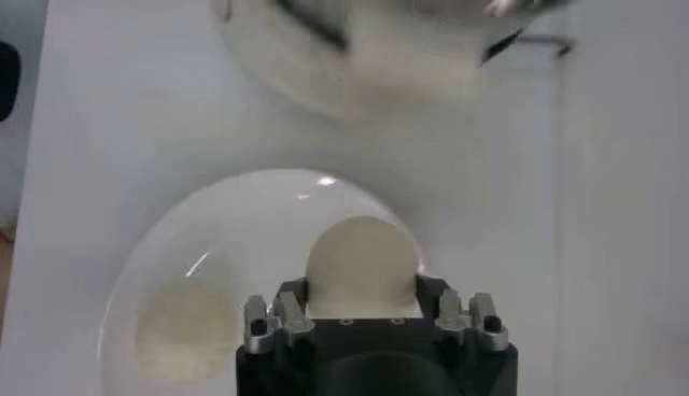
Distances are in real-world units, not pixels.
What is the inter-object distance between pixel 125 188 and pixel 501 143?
0.42 metres

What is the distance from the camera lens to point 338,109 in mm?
350

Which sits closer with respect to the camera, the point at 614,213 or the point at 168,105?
the point at 168,105

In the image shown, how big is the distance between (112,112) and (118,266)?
140 millimetres

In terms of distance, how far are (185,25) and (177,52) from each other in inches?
1.16

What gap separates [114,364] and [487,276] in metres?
0.39

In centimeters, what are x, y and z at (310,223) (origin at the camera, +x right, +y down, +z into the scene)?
(-3.7, 1.9, 36.0)

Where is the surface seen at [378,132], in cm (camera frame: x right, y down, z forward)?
(3.5, -8.1, 40.0)

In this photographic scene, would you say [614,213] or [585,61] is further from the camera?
[585,61]

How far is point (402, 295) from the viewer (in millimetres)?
216

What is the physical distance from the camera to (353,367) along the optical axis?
13.1 cm

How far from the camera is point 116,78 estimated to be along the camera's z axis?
324 millimetres

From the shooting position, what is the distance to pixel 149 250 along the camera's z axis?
302mm

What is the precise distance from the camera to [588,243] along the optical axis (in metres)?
0.44

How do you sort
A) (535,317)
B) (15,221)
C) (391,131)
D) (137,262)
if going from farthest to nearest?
(15,221) → (535,317) → (391,131) → (137,262)

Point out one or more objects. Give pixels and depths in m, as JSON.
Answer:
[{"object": "held bun", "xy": [361, 266], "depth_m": 0.217}]

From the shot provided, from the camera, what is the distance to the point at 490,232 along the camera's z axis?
1.436 feet

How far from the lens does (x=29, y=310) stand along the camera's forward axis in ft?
0.96
